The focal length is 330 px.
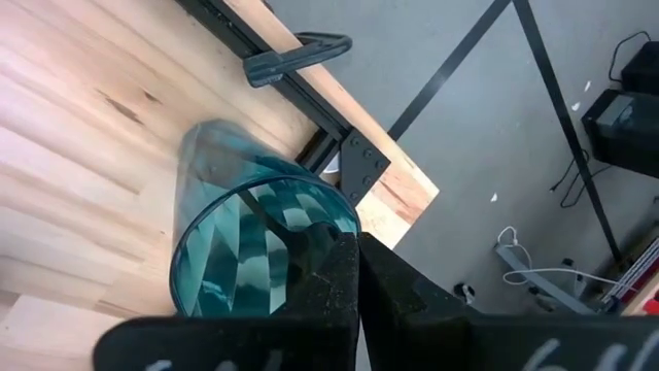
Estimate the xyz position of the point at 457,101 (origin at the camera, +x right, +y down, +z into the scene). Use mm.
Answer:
(606, -400, 1545)

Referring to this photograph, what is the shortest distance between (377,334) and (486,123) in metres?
1.83

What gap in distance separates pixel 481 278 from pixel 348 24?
1877 mm

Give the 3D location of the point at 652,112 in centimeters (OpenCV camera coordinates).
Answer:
(187.1, -43.2, 190.9)

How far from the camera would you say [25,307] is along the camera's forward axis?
26.4 centimetres

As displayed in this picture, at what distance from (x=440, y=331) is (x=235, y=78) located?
0.859 ft

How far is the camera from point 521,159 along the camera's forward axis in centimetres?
194.6

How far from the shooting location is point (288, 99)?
0.28 meters

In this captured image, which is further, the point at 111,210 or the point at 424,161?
the point at 424,161

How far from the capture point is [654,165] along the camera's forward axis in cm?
204.1

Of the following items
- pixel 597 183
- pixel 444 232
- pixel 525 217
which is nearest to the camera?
pixel 444 232

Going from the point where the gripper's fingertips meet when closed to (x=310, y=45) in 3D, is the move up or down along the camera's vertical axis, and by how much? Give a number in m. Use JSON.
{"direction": "up", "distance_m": 0.127}

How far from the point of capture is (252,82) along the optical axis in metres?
0.25

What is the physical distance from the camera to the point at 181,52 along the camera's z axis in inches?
9.64

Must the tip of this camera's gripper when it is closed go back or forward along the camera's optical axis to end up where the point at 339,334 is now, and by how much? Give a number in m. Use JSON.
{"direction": "back", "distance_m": 0.074}

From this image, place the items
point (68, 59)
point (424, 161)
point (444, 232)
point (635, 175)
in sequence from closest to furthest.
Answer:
point (68, 59), point (424, 161), point (444, 232), point (635, 175)

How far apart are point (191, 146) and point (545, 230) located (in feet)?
9.06

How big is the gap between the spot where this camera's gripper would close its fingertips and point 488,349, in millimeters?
73

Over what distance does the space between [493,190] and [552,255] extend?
117.5 cm

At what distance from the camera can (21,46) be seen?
0.675 ft

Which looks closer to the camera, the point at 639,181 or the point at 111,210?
the point at 111,210

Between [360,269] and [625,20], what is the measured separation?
8.541 ft

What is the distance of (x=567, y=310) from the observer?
2020mm

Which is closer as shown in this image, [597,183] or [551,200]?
[551,200]

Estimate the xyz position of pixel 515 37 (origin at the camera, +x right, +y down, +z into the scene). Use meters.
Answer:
(0.879, -0.700, 1.546)

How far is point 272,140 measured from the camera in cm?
30.3

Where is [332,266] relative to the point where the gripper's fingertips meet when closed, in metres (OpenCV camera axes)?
(-0.009, 0.000, -0.029)
